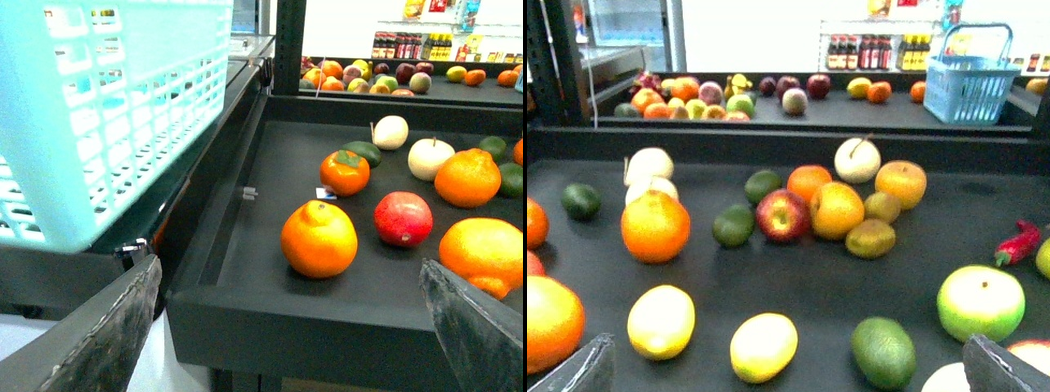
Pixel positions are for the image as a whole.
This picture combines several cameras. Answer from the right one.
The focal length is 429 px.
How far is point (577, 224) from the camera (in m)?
0.734
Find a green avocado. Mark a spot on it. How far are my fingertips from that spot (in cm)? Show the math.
Where the fingertips would meet: at (785, 350), depth ≈ 10.0 cm
Green avocado: at (885, 352), depth ≈ 40.4 cm
Ahead = object depth - fingertip depth = 40.4 - 10.0 = 30.4 cm
Right of the fingertips ≈ 11.9 cm
Down from the fingertips ≈ 7.1 cm
Total distance = √(ahead² + right² + down²) = √(30.4² + 11.9² + 7.1²) = 33.4 cm
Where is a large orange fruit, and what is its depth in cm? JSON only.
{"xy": [528, 323], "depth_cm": 39.6}
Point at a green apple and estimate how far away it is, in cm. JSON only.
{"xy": [980, 301], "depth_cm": 44.4}
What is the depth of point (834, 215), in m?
0.659
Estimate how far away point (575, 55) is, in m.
1.015
